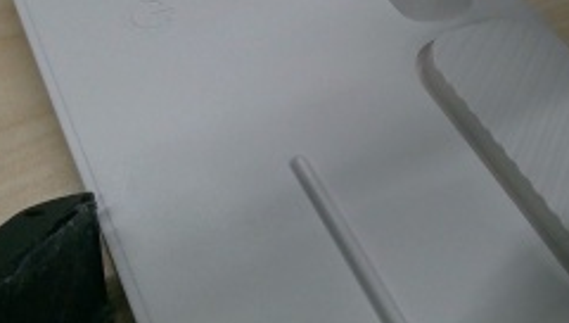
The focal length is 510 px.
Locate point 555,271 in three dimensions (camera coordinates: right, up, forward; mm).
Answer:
(51, -21, 94)

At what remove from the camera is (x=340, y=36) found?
124 mm

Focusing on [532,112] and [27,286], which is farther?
[532,112]

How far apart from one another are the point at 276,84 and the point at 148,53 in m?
0.028

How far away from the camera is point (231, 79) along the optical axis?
11.2 centimetres

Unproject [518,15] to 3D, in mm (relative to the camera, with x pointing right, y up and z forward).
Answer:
(61, 38, 135)

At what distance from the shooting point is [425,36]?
0.127 meters

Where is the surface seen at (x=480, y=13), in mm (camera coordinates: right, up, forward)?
(51, 38, 134)

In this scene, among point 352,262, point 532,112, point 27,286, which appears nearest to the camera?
point 27,286

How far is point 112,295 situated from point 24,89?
5.8 centimetres

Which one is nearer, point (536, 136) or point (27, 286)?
point (27, 286)

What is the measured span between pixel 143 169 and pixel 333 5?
0.064 m

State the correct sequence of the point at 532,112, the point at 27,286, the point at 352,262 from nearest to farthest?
the point at 27,286
the point at 352,262
the point at 532,112

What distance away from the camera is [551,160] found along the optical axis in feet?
0.345

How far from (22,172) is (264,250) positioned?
0.055 m

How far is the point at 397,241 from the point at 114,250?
0.164 feet

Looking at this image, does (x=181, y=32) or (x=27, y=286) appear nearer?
(x=27, y=286)

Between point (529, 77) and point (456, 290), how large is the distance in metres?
0.057

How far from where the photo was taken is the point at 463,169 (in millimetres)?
106

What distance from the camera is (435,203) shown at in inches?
3.97

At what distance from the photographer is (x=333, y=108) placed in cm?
11.1

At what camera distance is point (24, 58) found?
4.90 inches

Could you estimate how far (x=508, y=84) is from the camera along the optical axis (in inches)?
4.57
